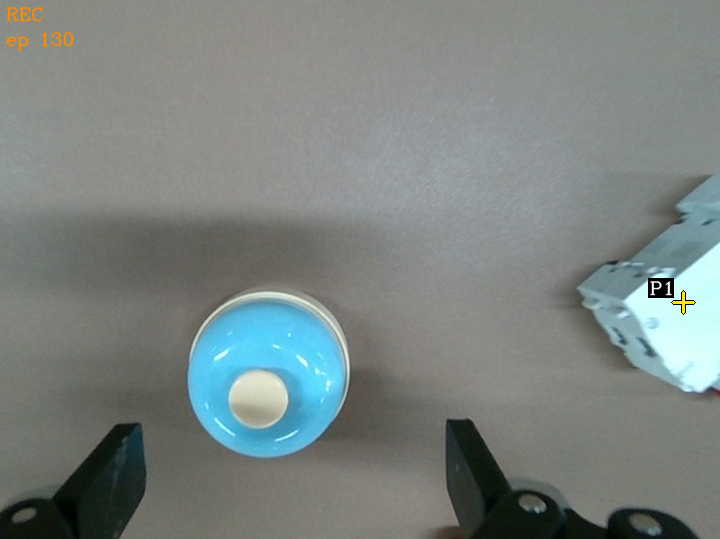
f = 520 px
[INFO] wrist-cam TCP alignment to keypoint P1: Right: 0.132 m and up: 0.038 m
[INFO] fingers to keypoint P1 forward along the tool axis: 0.014 m
